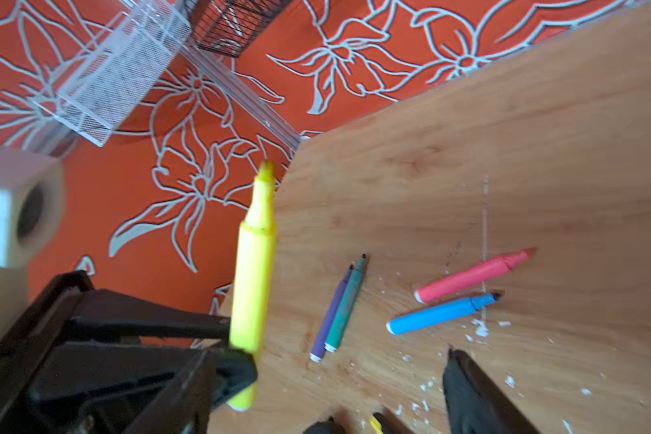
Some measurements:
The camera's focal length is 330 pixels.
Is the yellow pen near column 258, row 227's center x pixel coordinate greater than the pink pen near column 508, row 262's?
no

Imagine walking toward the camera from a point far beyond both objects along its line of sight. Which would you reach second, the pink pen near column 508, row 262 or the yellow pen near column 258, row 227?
the yellow pen

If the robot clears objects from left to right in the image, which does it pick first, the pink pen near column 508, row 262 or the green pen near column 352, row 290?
the green pen

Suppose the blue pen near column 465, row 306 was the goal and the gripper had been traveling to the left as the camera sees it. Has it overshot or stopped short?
overshot

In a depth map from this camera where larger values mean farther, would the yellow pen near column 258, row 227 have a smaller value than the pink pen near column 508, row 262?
yes

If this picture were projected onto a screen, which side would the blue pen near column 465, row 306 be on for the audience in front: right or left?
right

